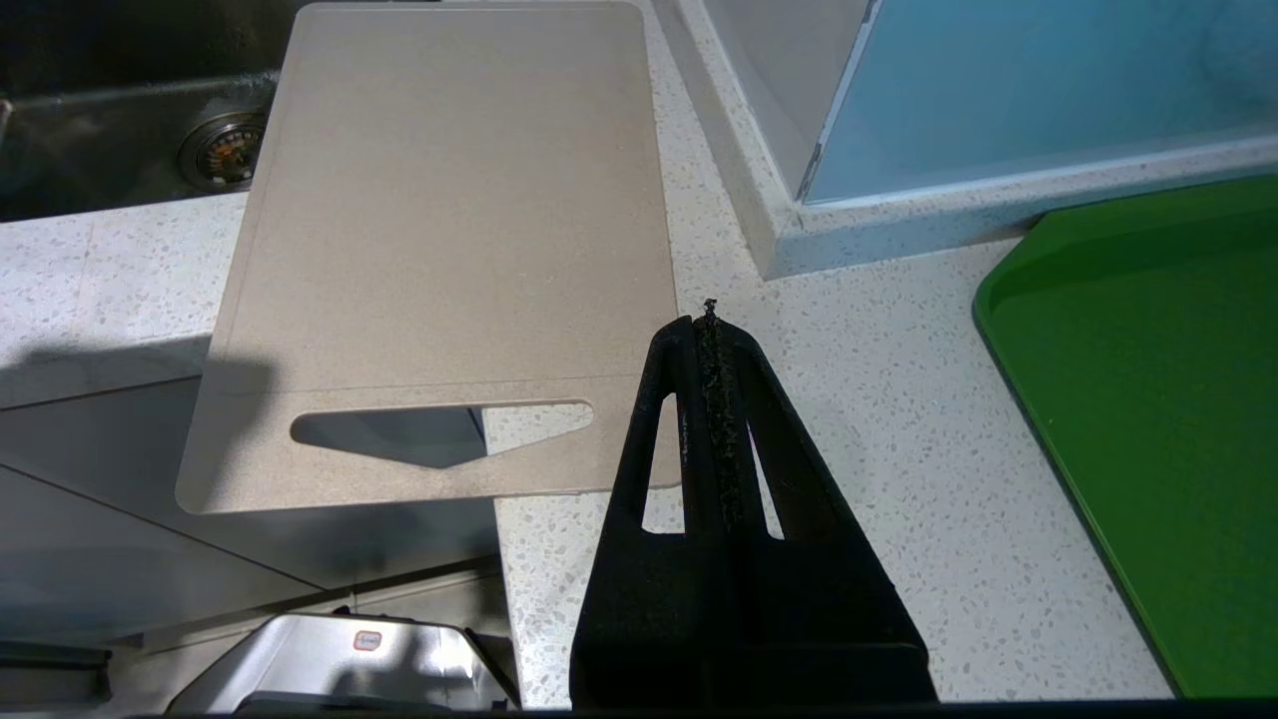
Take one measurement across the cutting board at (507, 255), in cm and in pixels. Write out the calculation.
Physical size ≈ 25.6 cm
Endpoints: (233, 260), (670, 253)
Apparent size = √((670 - 233)² + (260 - 253)²) = 437 px
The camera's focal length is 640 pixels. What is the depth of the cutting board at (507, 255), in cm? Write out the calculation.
Distance from the camera = focal length × physical size / apparent size = 640 × 25.6 / 437 = 37.5 cm
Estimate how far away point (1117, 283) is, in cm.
40.6
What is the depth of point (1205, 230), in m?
0.408
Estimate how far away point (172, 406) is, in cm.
40.8
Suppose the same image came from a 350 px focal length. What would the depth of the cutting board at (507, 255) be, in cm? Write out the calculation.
Distance from the camera = focal length × physical size / apparent size = 350 × 25.6 / 437 = 20.5 cm
